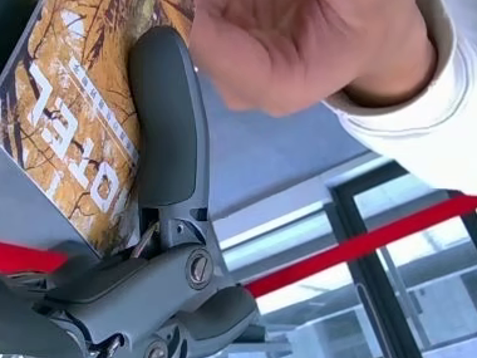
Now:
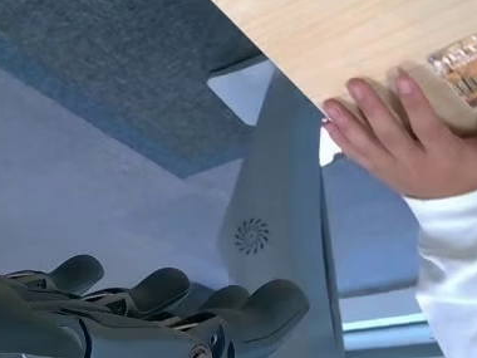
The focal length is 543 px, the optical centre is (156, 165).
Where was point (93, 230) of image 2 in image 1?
out of view
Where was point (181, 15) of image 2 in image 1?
out of view
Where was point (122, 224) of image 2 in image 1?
out of view
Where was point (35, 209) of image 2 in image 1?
out of view
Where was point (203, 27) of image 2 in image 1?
out of view
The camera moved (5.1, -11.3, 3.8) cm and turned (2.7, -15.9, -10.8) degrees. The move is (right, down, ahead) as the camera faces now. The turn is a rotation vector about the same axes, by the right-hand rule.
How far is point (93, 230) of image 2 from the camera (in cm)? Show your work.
In image 1: out of view, so can't triangulate
Depth ≈ 249.0 cm
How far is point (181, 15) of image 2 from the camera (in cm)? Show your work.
In image 1: out of view, so can't triangulate
Depth ≈ 135.7 cm
